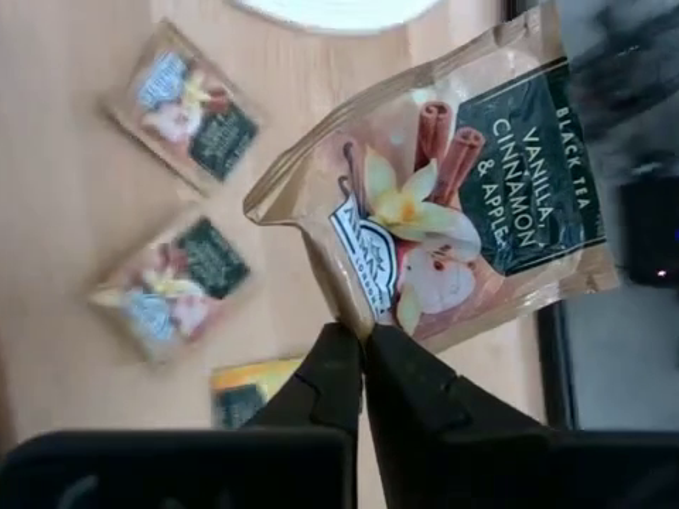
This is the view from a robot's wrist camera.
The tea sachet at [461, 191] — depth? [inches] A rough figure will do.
The tea sachet at [461, 191] sits about 5 inches away.

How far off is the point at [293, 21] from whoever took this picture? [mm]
289 millimetres, roughly.

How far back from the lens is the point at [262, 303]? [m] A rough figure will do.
The point at [262, 303] sits about 0.27 metres away.

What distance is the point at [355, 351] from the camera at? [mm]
That's 85 millimetres.

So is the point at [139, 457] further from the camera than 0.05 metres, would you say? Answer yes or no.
no

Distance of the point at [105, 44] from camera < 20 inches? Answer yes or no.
yes

